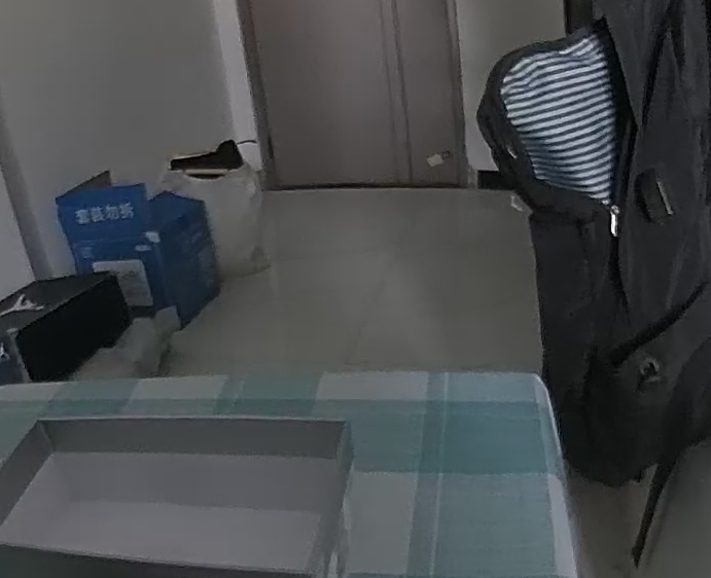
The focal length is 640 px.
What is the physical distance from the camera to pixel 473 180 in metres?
2.575

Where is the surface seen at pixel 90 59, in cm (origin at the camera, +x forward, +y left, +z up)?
(164.3, 72.2, 70.7)

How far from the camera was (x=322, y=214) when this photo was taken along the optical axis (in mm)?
2327

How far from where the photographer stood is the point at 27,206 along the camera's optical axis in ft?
4.618

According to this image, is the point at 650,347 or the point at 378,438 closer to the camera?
the point at 378,438

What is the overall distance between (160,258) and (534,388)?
1.209 m

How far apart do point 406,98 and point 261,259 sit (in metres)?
1.058

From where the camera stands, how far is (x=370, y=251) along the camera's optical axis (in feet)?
6.384

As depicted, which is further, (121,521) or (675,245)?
(675,245)

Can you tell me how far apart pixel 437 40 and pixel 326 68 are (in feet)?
1.514

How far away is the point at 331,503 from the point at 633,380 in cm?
31.4

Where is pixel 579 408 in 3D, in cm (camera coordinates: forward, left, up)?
(53.8, -20.2, -9.8)

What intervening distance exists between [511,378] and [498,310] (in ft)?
3.688

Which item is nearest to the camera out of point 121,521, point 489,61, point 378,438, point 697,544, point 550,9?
point 121,521

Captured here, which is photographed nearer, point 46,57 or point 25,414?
point 25,414

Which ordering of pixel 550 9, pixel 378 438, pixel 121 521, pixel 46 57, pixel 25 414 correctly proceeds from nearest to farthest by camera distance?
1. pixel 121 521
2. pixel 378 438
3. pixel 25 414
4. pixel 46 57
5. pixel 550 9

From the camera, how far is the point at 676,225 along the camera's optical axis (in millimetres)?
448

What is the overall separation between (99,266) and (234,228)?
15.65 inches

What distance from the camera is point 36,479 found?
1.035 ft

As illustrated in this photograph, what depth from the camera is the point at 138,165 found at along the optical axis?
189.3 cm

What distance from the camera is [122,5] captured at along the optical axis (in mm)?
1793

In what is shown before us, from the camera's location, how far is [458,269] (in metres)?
1.778

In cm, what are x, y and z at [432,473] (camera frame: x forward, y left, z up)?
(34.8, -4.5, -10.3)
